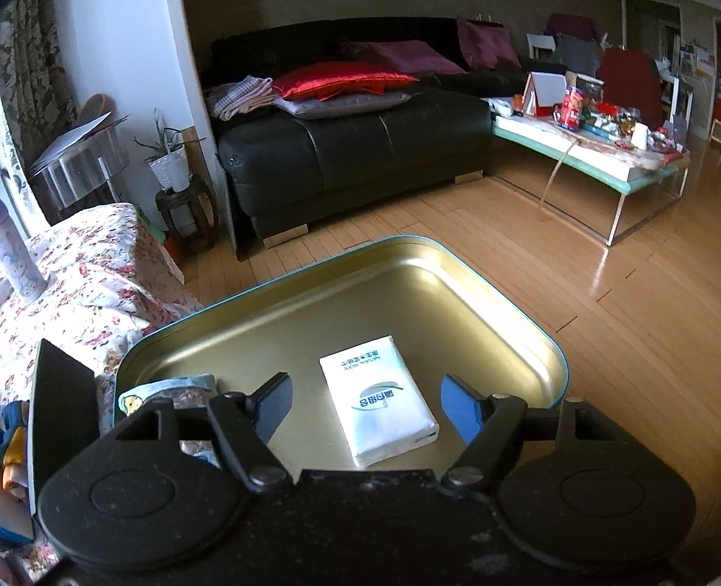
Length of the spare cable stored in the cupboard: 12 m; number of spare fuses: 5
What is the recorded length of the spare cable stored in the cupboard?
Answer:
The recorded length of the spare cable is 12 m.
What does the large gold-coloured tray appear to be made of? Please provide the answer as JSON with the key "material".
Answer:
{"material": "metal"}
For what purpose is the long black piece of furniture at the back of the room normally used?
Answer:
Sitting or lounging
Estimate depth: the wooden floor at [608, 315]. Tell me briefly.
Answer:
Approximately 689 mm.
Which one's nearer, the cluttered low table at [586, 149] or pixel [426, 396]? Answer in a sentence.
Answer:
Pixel [426, 396] is closer.
Tell me the distance from the viewpoint to the black sofa at [352, 149]. Tell me briefly.
Answer:
Around 938 mm.
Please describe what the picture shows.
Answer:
The picture shows a black gripper over a gold-coloured tray holding a white packet, in a living room with a black sofa, a cluttered low table and a wooden floor.
I'm trying to tell which is farther from the camera, pixel [123, 165] or the teal-rimmed tin tray at [481, 315]. Answer in a sentence.
Answer:
Pixel [123, 165], it's more distant.
